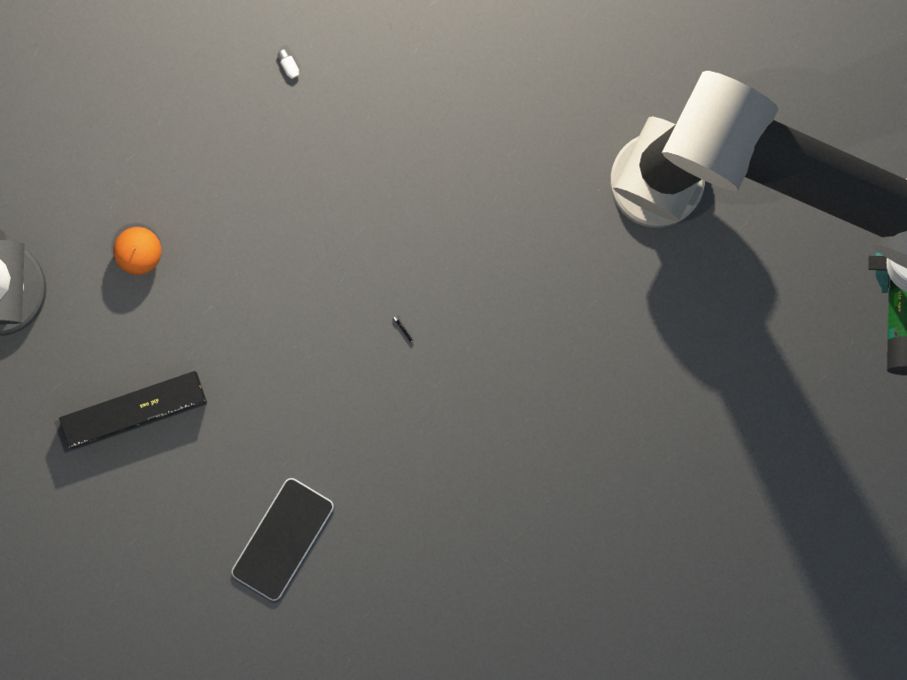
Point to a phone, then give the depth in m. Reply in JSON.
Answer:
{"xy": [282, 539], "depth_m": 3.930}

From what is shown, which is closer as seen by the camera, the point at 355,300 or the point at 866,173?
the point at 866,173

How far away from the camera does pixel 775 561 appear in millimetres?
3937

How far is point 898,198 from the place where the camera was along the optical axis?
133.54 inches

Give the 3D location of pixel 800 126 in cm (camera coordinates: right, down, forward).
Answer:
(48.6, -30.0, 397.7)

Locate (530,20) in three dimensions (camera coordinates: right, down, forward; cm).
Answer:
(10.8, -44.9, 398.6)

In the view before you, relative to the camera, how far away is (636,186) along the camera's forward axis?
3786 millimetres

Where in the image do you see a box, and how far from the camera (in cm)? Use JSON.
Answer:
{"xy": [132, 409], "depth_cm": 391.0}

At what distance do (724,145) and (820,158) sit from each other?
0.435 ft

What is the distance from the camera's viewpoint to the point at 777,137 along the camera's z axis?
333.7cm

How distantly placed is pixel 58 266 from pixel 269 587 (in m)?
0.536

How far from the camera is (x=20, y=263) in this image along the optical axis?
383.3cm

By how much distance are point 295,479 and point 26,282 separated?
1.514ft

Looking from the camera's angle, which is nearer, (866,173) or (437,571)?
(866,173)

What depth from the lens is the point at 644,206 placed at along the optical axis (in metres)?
3.857

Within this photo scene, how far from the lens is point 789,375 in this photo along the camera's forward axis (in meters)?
3.954

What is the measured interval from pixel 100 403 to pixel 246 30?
0.563 m

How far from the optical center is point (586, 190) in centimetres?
397.1
